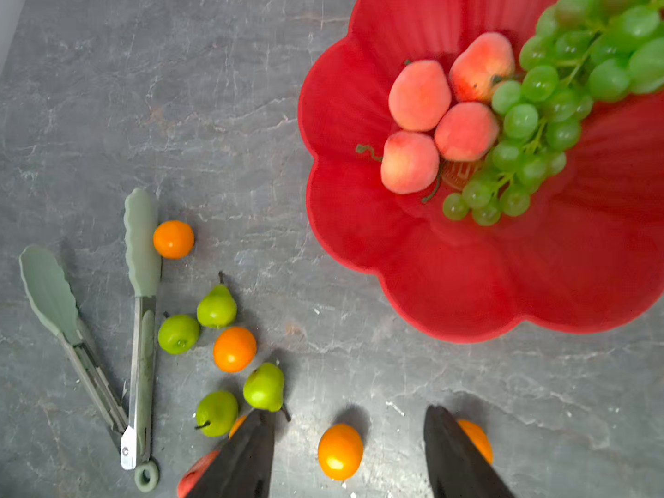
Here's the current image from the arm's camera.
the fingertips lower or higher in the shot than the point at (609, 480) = higher
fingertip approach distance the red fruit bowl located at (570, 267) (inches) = 4.3
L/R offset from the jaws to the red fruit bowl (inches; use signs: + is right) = 5.5
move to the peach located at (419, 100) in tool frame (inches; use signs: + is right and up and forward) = [1.8, 3.0, 6.4]
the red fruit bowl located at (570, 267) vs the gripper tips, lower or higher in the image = higher
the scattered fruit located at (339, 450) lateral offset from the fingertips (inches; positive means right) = -0.3
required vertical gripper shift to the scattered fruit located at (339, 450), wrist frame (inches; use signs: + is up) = -5.0
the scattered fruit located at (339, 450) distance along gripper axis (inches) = 2.9
